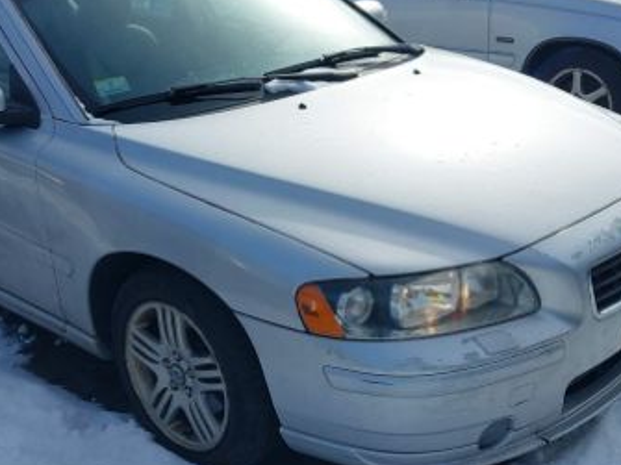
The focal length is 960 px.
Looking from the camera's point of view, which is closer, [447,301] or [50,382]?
[447,301]

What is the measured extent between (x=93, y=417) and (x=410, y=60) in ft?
6.40

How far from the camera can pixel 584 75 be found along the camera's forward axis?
6.12m

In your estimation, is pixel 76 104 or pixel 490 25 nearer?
pixel 76 104

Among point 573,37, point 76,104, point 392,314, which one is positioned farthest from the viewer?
point 573,37

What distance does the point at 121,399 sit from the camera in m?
3.66

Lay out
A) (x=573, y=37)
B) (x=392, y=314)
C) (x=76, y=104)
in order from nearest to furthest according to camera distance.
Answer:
(x=392, y=314), (x=76, y=104), (x=573, y=37)

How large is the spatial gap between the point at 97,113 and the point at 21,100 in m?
0.34

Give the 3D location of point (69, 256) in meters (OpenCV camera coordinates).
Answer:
(-0.84, 0.08, 3.30)

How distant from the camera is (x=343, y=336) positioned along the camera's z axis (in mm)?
2616

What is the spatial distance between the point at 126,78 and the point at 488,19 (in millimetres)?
3663

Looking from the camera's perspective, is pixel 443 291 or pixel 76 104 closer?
pixel 443 291

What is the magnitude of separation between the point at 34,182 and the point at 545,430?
1896mm

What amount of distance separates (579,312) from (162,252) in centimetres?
124

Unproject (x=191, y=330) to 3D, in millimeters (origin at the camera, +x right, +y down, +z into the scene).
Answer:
(-381, 316, 3042)

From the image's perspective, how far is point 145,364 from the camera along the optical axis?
324 centimetres

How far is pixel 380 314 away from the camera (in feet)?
8.60

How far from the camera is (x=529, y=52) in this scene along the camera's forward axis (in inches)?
248

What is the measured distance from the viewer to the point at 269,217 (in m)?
2.77

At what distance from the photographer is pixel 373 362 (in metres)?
2.60

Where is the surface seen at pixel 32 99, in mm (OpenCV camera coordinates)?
(-989, -474, 3360)

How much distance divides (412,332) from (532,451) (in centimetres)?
78

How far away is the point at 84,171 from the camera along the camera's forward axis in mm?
3141
